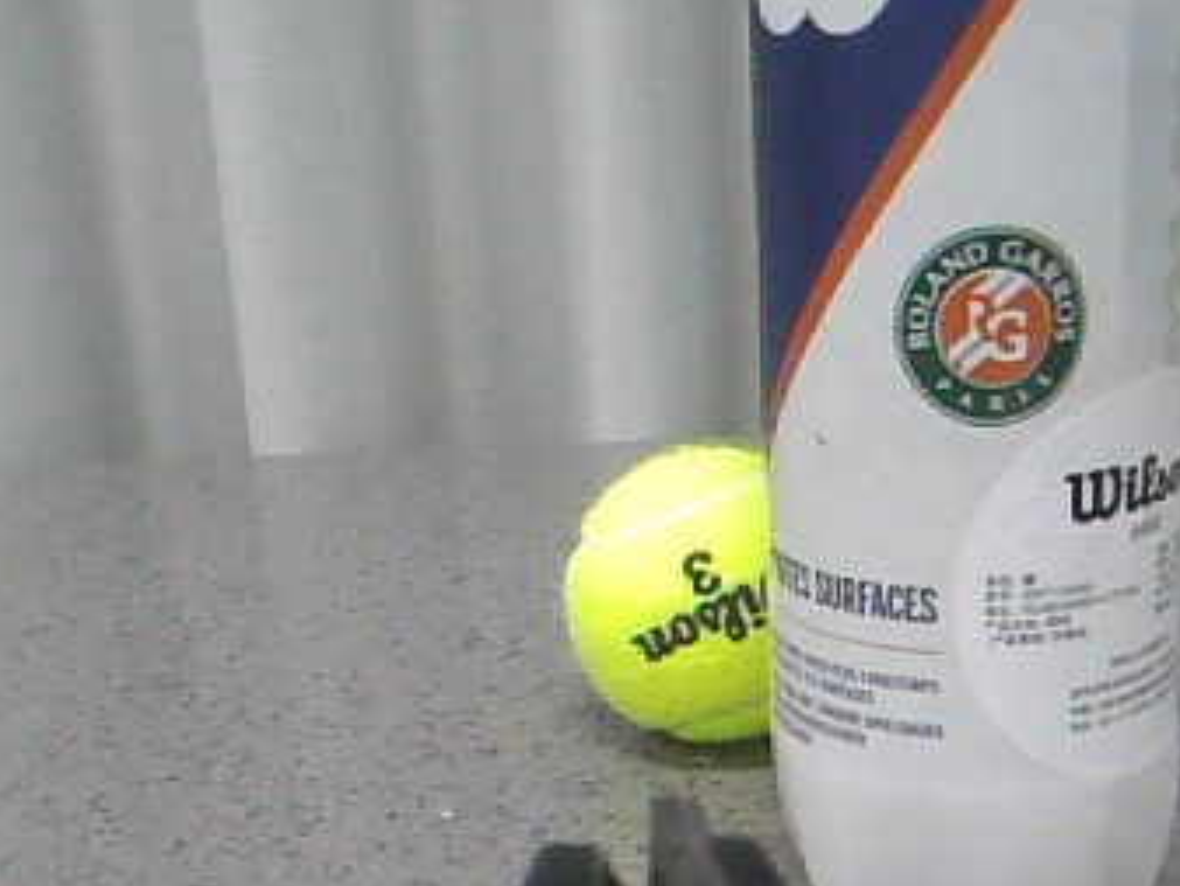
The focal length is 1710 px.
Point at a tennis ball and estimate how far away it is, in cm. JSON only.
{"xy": [674, 593], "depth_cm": 36.9}
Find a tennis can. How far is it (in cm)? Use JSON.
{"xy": [996, 362], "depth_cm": 26.4}
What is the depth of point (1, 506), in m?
0.64
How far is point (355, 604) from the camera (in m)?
0.51
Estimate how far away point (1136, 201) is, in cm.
25.9
